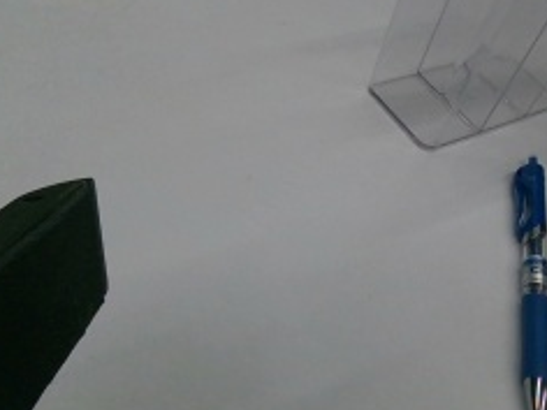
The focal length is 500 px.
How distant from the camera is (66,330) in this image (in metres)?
0.081

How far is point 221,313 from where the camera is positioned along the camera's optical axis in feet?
0.646

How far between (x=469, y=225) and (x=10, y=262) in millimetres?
217

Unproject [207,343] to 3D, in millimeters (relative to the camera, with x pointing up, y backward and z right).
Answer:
(-51, -189, -24)

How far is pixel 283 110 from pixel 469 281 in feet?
0.430

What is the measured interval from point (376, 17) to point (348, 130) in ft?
0.414

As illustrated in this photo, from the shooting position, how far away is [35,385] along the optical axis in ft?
0.244

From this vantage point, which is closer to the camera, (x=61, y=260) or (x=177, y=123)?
(x=61, y=260)

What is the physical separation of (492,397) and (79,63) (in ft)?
0.839

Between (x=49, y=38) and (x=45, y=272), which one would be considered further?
(x=49, y=38)

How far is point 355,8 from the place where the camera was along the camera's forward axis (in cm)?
35.5

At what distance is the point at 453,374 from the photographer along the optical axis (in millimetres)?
193

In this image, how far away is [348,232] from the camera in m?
0.229

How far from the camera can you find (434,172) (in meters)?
0.262

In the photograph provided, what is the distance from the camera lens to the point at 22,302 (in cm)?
7.1

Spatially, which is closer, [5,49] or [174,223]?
[174,223]

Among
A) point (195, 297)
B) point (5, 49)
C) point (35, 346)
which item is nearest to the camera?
point (35, 346)

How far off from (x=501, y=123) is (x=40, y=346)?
0.930ft

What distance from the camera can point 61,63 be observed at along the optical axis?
0.274m

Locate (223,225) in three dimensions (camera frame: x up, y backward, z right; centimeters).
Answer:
(-0.9, -22.3, -2.1)

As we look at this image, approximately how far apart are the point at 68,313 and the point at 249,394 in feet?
0.368

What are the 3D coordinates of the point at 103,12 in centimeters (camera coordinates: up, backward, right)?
(11.6, -30.8, -10.2)

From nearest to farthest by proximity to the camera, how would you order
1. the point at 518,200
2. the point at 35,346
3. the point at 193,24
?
the point at 35,346
the point at 518,200
the point at 193,24
